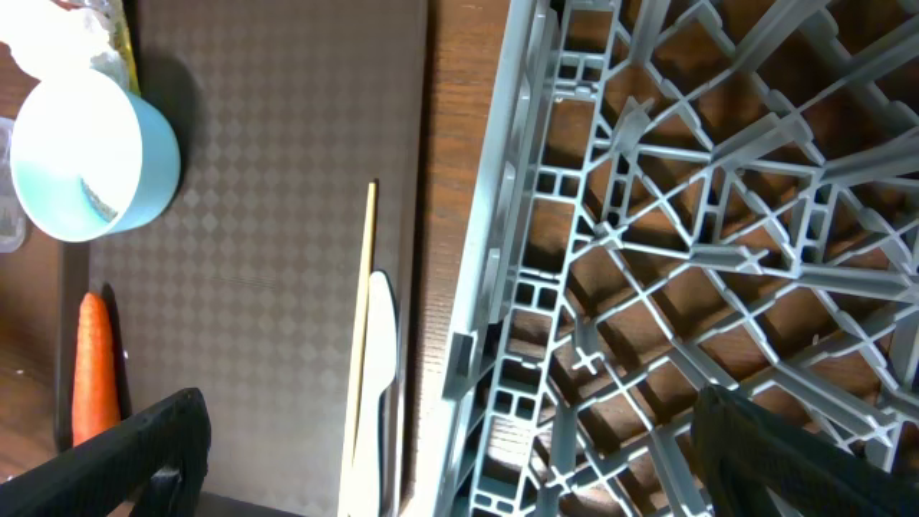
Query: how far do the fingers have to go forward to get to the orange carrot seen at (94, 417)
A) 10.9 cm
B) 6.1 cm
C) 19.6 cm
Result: C
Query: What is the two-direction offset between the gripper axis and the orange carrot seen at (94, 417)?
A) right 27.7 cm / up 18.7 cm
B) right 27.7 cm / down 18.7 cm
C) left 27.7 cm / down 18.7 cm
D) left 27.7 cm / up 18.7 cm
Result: C
